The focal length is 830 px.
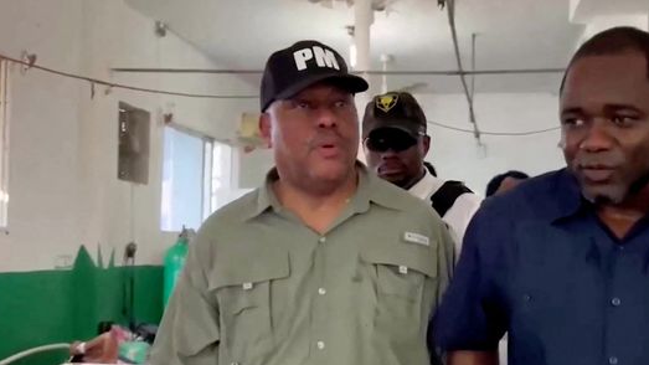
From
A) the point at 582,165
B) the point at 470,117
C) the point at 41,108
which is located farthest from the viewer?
the point at 470,117

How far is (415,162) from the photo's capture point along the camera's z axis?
240 cm

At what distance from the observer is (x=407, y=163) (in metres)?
2.40

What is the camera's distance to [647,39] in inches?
49.1

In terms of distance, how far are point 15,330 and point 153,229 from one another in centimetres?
238

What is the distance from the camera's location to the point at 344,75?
154 cm

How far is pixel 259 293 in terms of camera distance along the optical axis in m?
1.50

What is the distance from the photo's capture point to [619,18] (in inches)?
214

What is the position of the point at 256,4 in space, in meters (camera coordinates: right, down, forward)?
(-0.55, -1.46, 6.95)

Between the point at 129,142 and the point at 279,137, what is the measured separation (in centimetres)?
572

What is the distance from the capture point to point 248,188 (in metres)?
10.6

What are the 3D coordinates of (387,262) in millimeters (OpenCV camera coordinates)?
(115, 145, 1494)

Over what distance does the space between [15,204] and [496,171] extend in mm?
6715

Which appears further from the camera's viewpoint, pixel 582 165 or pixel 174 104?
pixel 174 104

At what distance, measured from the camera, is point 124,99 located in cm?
690

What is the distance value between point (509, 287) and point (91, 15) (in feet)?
18.3

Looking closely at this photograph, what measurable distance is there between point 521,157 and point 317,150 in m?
9.41

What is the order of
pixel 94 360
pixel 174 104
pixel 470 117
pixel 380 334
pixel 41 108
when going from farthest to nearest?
pixel 470 117 → pixel 174 104 → pixel 41 108 → pixel 94 360 → pixel 380 334

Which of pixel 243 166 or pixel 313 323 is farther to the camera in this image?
pixel 243 166

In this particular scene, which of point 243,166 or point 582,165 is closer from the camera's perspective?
point 582,165

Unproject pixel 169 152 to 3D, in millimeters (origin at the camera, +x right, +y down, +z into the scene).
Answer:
(-1568, -305, 8594)

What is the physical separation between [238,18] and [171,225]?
233cm

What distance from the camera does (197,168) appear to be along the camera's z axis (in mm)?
9367
